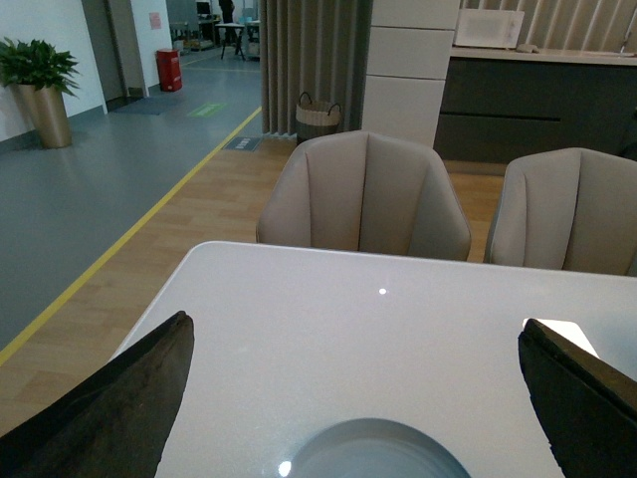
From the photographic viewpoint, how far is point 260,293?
701 mm

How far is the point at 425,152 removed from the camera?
903mm

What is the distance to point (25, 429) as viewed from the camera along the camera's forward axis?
2.44 inches

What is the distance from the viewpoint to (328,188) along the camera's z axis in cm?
94.2

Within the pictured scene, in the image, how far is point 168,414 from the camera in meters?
0.088

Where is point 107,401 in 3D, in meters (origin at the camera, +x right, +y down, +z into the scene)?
(-0.036, 0.027, 0.068)

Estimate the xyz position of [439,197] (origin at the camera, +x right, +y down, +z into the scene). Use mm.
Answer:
(270, -101, 879)

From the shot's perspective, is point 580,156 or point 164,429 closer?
point 164,429

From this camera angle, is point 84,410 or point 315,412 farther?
point 315,412

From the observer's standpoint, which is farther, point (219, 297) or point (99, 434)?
point (219, 297)

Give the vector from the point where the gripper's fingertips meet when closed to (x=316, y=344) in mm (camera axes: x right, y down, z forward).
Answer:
(-11, 130, 495)

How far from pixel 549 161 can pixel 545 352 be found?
899 mm

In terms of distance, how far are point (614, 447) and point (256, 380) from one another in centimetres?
50.4

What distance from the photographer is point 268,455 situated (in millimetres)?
441

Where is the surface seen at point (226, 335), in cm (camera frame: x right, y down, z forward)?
(-14.0, 14.1, 61.1)

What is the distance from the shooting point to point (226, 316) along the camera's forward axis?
2.127 ft

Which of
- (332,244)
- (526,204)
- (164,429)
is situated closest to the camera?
(164,429)

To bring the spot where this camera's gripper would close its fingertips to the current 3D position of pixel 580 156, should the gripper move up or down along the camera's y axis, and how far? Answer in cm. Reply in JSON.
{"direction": "up", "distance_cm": 20.9}

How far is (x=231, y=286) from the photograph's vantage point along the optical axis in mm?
717

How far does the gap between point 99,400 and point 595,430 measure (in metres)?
0.091

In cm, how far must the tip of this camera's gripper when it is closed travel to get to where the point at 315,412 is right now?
43.2

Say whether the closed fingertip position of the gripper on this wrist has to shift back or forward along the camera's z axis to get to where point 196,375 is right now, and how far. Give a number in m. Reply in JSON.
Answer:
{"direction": "forward", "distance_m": 0.438}

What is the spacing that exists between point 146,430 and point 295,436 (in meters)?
0.426

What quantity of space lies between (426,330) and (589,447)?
0.573m

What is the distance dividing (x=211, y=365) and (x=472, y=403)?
0.352 meters

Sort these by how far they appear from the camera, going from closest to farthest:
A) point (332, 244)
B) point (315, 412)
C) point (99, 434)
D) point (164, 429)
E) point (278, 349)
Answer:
point (99, 434) → point (164, 429) → point (315, 412) → point (278, 349) → point (332, 244)

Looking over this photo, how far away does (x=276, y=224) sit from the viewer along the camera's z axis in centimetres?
90.7
